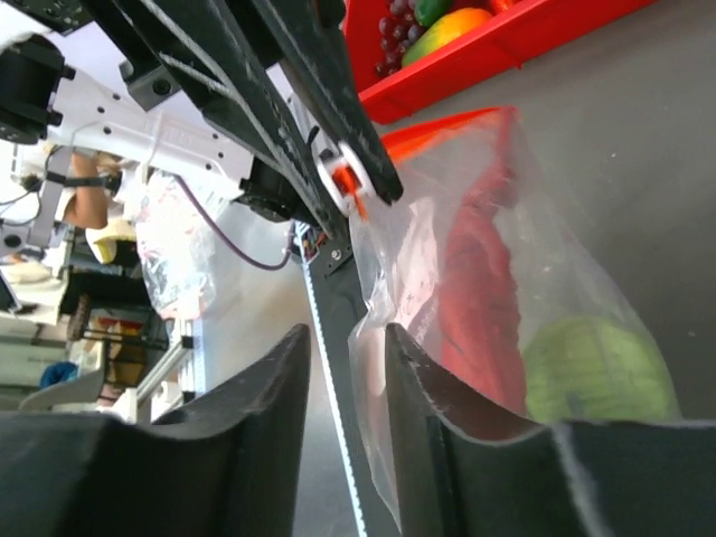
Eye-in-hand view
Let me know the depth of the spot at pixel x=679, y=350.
287 mm
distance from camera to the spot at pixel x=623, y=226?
330 mm
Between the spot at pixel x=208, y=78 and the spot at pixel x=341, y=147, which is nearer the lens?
the spot at pixel x=341, y=147
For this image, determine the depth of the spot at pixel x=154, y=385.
957 mm
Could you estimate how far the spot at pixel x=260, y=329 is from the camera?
708 mm
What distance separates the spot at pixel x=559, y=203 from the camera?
371 mm
